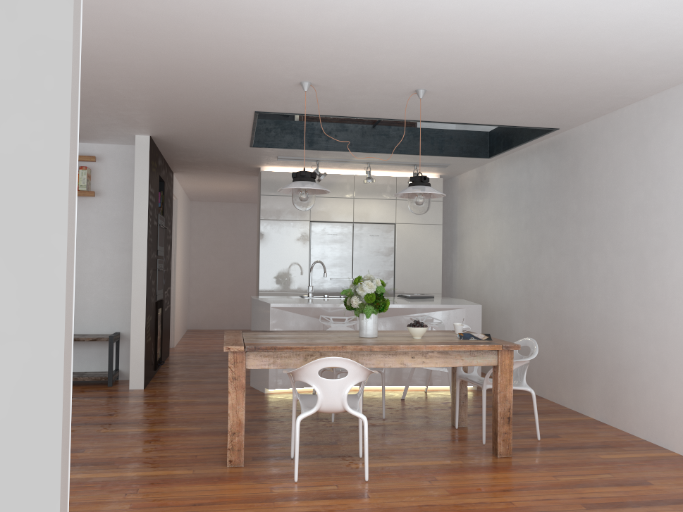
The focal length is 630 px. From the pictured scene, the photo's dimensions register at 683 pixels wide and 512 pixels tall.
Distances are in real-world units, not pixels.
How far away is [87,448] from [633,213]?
4236 millimetres

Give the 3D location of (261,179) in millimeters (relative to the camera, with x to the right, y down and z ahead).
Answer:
(-1014, -969, 7876)

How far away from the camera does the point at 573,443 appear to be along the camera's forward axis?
14.6 ft

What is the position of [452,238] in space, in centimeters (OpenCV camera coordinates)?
(153, -24, 862)

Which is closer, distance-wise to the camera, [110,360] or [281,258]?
[110,360]

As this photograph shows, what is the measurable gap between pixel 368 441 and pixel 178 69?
9.33ft

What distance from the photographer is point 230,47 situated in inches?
145

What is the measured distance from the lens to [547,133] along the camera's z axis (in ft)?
19.0

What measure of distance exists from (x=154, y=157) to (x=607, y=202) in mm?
4414

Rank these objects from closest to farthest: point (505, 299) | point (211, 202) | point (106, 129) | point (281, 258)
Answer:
point (106, 129)
point (505, 299)
point (281, 258)
point (211, 202)

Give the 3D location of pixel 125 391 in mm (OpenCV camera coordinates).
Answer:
(-2069, 1305, 5989)

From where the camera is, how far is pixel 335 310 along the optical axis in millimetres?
6093

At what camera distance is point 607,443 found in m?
4.46

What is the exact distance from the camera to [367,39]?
11.6ft

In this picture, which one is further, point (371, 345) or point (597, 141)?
point (597, 141)

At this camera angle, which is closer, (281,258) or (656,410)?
(656,410)

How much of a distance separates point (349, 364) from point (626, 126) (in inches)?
118

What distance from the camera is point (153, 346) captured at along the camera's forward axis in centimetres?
676

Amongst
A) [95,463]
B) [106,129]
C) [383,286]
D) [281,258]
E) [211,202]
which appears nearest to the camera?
[95,463]

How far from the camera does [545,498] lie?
132 inches

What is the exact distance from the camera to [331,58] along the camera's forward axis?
386cm

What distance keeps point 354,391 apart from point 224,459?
7.94ft

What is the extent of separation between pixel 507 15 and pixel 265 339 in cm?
244
